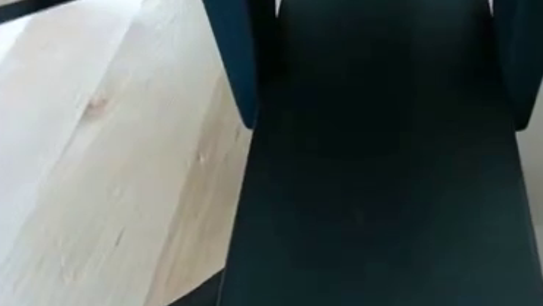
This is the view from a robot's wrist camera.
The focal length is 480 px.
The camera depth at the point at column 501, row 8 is 9 cm.
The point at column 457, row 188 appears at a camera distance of 8 cm.
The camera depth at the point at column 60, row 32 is 24 cm.
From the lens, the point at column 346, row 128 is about 9 cm away.
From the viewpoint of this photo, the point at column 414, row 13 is 11 cm away.
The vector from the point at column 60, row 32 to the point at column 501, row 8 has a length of 21 cm.
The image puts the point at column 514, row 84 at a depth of 9 cm.
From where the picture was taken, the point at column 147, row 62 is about 22 cm away.
